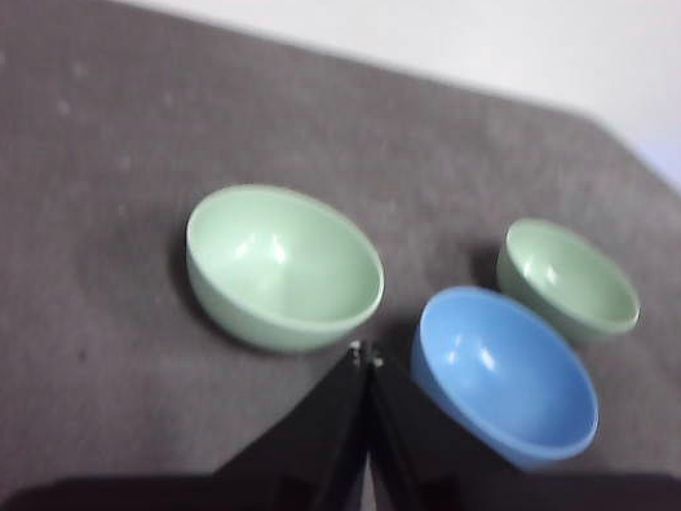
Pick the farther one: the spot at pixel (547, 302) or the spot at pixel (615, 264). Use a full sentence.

As for the spot at pixel (547, 302) and the spot at pixel (615, 264), the farther away is the spot at pixel (615, 264).

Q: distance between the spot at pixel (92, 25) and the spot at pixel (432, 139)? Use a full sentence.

Taking depth into account, the spot at pixel (92, 25) and the spot at pixel (432, 139) are 0.410 m apart.

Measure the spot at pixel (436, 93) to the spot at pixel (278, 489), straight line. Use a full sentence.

distance from the spot at pixel (436, 93) to the spot at pixel (278, 489) is roughly 0.885 m

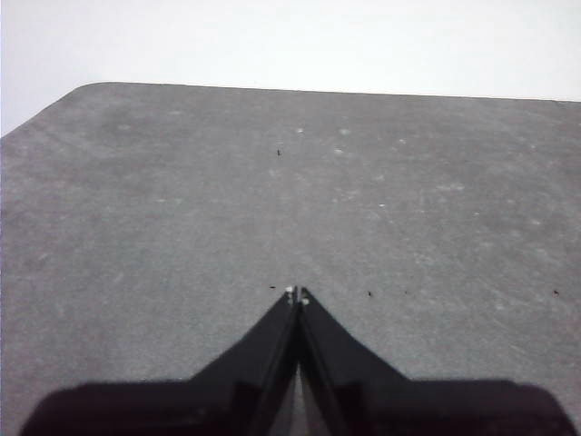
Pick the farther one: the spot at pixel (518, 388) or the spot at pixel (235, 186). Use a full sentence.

As for the spot at pixel (518, 388) and the spot at pixel (235, 186), the farther away is the spot at pixel (235, 186).

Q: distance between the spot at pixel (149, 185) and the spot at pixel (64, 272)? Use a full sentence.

Taking depth into account, the spot at pixel (149, 185) and the spot at pixel (64, 272) are 0.139 m apart.

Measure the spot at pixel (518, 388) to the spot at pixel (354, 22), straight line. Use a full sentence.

distance from the spot at pixel (518, 388) to the spot at pixel (354, 22) is roughly 0.710 m

